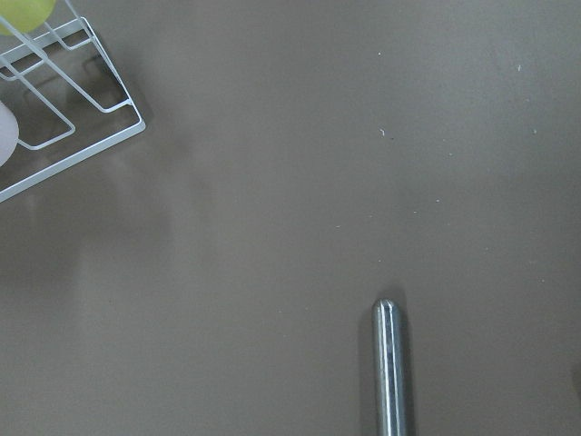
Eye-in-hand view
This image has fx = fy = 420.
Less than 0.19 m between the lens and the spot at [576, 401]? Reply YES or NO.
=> NO
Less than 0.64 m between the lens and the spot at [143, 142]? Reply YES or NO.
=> YES
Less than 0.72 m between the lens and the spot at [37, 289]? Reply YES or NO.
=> YES
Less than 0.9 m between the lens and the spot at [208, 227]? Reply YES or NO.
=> YES
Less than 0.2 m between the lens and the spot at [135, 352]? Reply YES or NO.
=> NO
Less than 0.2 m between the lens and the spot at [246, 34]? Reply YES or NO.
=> NO
